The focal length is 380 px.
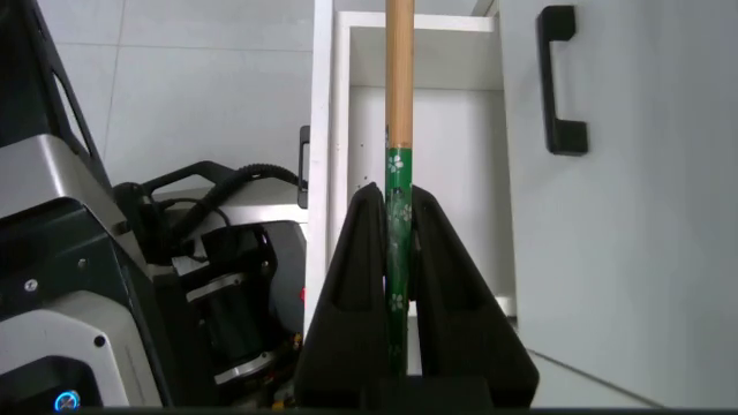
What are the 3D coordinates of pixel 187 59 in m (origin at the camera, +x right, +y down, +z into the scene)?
(-0.470, -0.399, 1.001)

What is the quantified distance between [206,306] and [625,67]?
0.667 meters

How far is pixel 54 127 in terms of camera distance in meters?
0.271

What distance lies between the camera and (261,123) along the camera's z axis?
0.964m

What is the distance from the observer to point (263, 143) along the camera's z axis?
37.57 inches

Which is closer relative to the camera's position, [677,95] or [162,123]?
[677,95]

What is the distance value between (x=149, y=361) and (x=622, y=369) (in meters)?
0.317

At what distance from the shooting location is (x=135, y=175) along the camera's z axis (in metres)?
0.943

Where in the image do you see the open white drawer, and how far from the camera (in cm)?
[453,173], 53.0 cm

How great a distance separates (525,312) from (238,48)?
98.1 cm

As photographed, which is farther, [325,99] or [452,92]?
[452,92]

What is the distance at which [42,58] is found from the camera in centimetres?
28.0

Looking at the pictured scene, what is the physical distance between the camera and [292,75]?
38.82 inches

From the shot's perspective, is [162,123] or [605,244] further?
[162,123]

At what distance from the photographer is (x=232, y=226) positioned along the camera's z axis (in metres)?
0.657

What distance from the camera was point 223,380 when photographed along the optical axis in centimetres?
64.4

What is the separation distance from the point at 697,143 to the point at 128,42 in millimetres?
1232

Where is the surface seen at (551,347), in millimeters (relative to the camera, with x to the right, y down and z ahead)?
(140, 104, 276)
